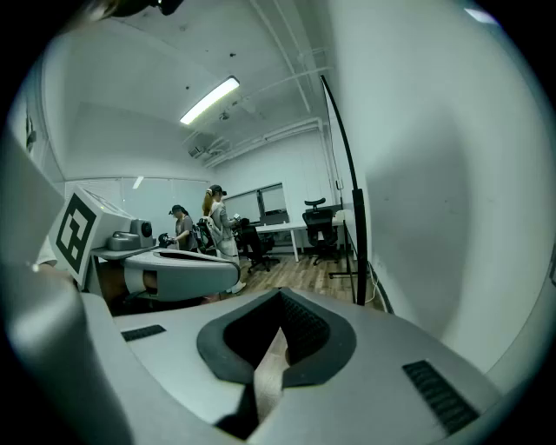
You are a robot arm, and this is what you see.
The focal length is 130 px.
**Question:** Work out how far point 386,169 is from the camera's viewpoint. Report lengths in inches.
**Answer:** 35.6

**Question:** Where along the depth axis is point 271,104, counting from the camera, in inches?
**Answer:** 101.4

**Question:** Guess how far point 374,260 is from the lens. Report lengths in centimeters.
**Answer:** 149.3

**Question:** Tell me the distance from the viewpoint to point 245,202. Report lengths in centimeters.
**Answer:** 381.7

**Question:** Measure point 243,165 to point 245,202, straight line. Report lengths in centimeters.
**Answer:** 110.4

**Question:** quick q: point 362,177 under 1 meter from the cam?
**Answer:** No.

